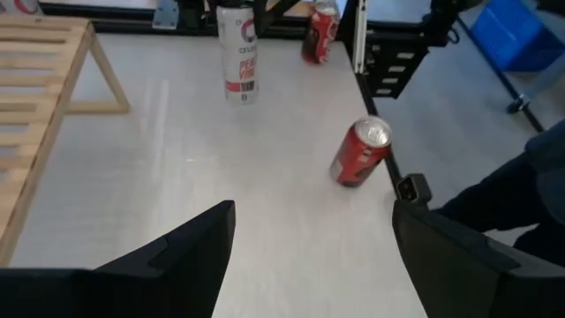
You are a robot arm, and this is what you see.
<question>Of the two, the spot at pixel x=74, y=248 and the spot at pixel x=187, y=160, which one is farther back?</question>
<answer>spot at pixel x=187, y=160</answer>
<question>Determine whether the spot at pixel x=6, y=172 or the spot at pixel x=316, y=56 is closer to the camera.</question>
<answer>spot at pixel x=6, y=172</answer>
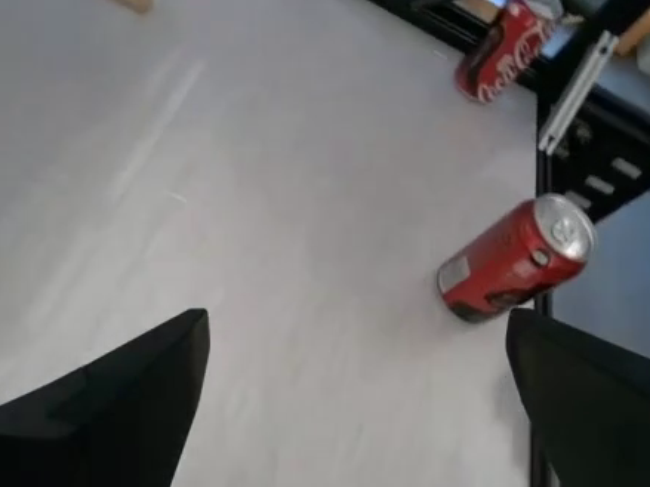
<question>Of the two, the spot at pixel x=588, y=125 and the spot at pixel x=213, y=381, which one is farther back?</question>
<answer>spot at pixel x=588, y=125</answer>
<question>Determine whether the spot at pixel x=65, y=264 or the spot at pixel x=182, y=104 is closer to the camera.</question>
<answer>spot at pixel x=65, y=264</answer>
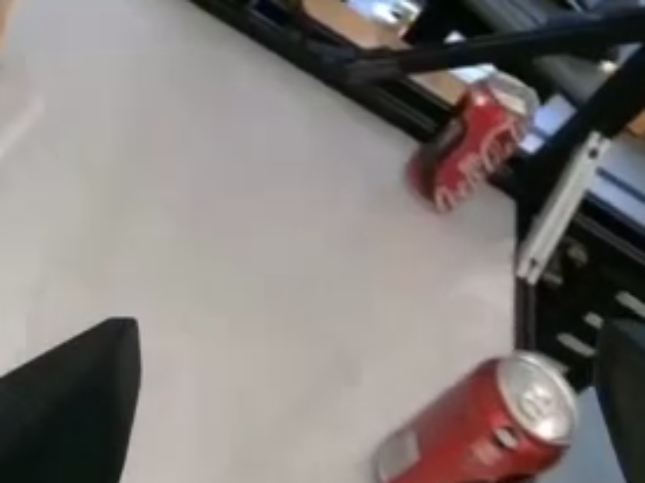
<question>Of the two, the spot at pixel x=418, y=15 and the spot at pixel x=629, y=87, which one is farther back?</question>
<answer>spot at pixel x=418, y=15</answer>
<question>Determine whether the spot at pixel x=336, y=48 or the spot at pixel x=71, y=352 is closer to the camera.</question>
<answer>spot at pixel x=71, y=352</answer>
